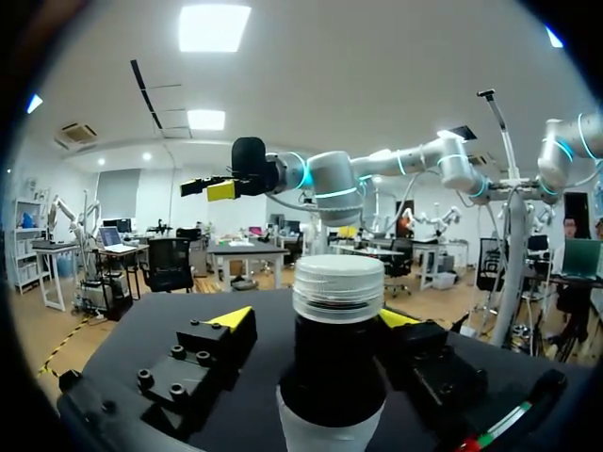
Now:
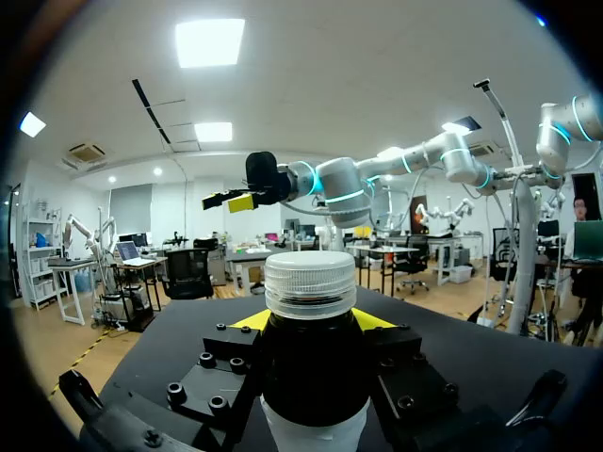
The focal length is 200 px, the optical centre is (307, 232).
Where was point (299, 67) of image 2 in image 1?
[299, 60]
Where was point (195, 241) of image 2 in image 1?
[178, 230]
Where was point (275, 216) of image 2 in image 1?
[260, 209]
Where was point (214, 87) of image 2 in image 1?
[211, 73]
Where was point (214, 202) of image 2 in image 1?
[194, 189]
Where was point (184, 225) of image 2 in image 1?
[169, 213]
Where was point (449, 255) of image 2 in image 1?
[433, 261]
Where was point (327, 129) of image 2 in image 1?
[321, 126]
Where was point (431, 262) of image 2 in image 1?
[414, 266]
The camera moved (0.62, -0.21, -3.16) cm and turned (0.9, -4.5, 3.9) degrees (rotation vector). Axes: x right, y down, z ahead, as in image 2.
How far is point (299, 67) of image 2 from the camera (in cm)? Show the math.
Match in image 1: (299, 60)
Lens distortion: too large to triangulate
Depth by eye: about 121.1 cm
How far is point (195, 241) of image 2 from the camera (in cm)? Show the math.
Match in image 1: (178, 230)
Lens distortion: too large to triangulate
Depth by eye: about 184.7 cm
